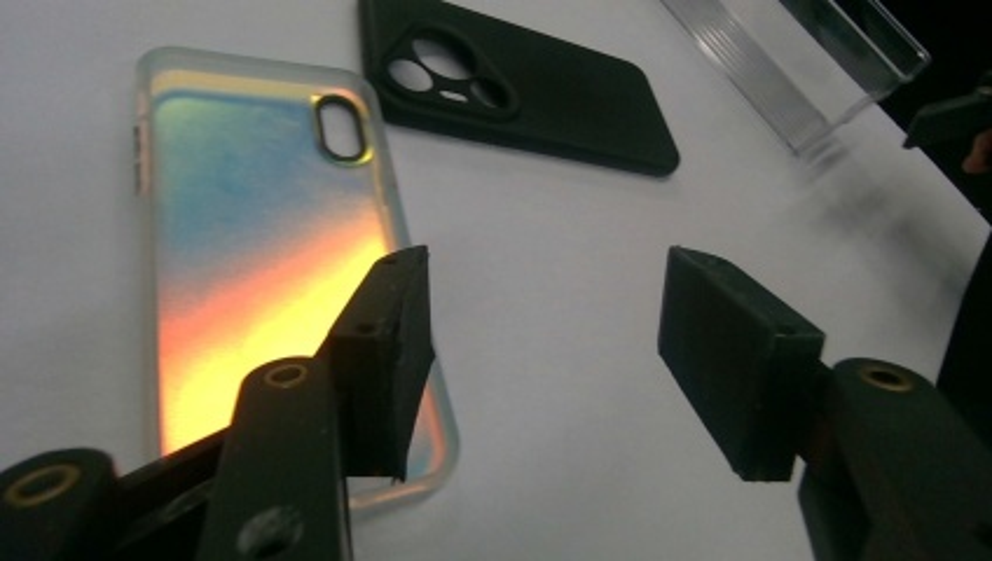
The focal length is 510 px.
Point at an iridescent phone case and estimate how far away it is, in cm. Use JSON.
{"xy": [277, 216], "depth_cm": 16.0}
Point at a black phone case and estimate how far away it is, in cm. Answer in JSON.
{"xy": [555, 99], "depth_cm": 24.1}
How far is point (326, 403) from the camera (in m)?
0.066
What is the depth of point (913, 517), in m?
0.047
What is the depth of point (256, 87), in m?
0.179
